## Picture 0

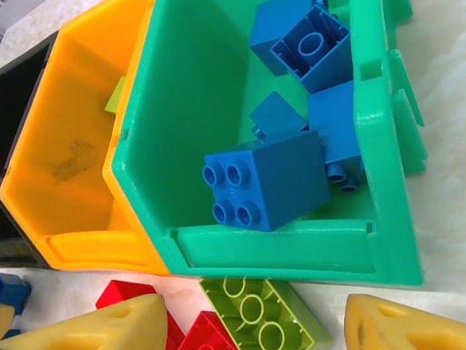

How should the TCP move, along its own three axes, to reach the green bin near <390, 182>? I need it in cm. 4.1 cm right, 2.4 cm up and 2.7 cm forward to reach the green bin near <390, 182>.
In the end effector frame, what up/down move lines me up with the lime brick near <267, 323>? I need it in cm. You need 5.4 cm down.
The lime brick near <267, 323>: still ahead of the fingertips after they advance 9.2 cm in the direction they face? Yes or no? No
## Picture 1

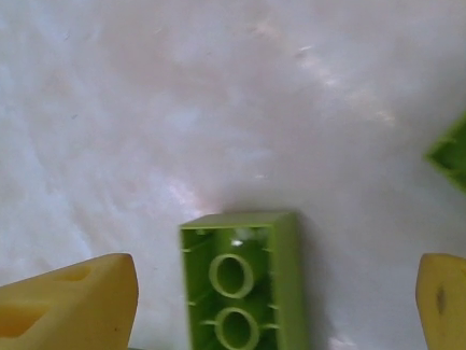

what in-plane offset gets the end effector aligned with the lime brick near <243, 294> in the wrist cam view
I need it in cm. The move is 1.0 cm left and 2.8 cm down.
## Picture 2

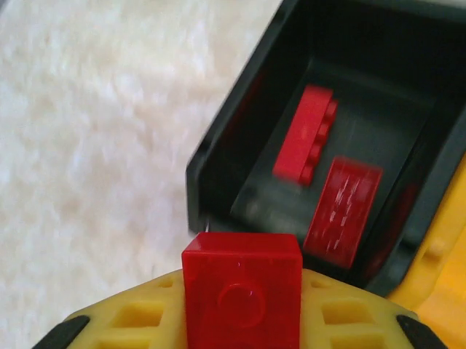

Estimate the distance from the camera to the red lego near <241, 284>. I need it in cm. Approximately 7.2 cm.
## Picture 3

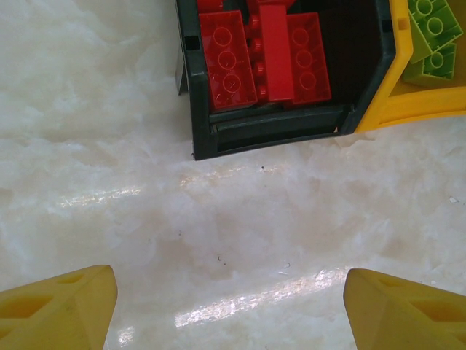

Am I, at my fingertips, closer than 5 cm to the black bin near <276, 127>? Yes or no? No
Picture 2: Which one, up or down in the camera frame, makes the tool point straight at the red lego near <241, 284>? Move up in the image.
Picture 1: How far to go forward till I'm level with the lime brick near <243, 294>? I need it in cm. 2.0 cm ahead.
